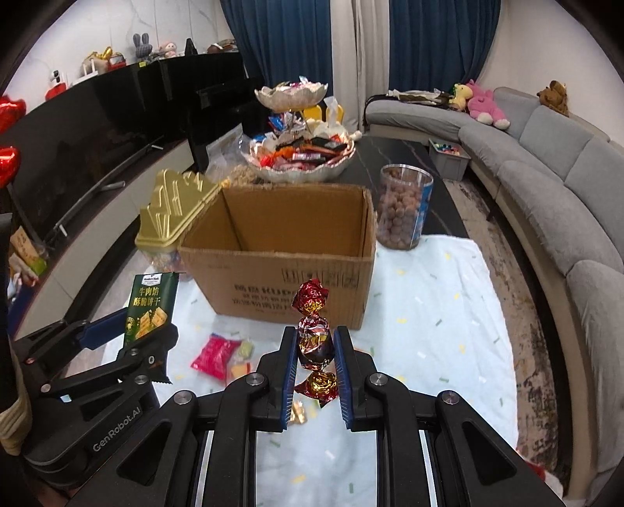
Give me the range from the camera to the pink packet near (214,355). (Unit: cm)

Close to 29.6 cm.

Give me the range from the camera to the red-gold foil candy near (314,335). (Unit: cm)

Close to 11.1 cm.

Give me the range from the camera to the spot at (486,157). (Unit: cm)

Close to 104.6 cm.

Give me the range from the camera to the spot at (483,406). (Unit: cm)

Close to 23.4 cm.

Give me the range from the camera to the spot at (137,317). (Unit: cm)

Close to 14.5 cm.

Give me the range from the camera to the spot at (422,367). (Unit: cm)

Close to 29.4 cm.

